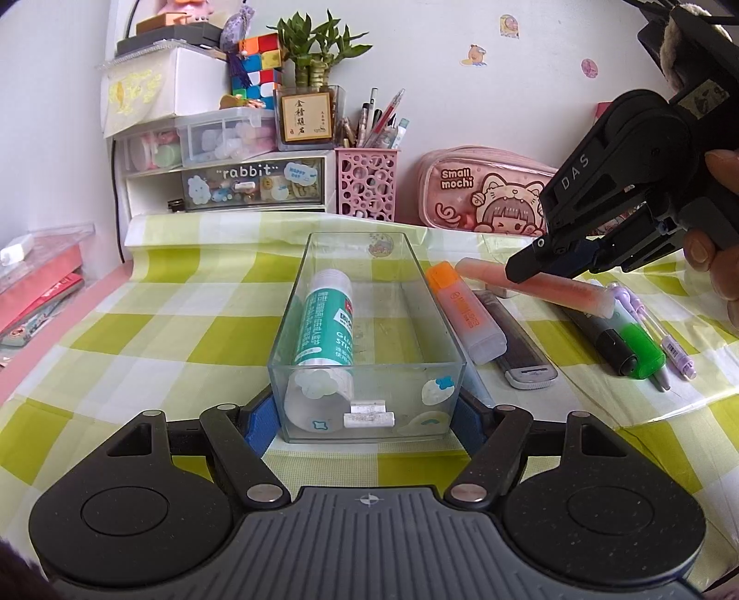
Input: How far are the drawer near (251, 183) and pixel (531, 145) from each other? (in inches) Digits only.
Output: 14.9
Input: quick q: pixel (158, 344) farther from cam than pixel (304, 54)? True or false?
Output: False
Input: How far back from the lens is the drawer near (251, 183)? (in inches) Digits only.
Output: 11.5
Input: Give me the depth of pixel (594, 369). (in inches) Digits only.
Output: 7.1
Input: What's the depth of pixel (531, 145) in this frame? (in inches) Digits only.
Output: 16.1
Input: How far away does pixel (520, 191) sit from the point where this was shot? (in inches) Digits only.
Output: 14.1
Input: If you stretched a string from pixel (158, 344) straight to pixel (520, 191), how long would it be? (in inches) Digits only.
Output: 15.3
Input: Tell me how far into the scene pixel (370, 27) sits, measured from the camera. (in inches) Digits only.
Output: 13.1
